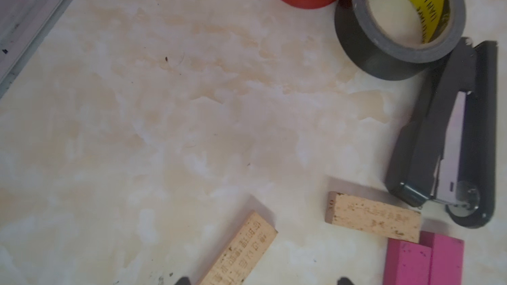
**Question:** So in this shot, is the plain wooden block at pixel [353, 212] right or left of the black stapler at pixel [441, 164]?
**Answer:** left

**Question:** In the frame, which way do you look from the plain wooden block at pixel [353, 212] to find the black stapler: down or up?
**Answer:** up

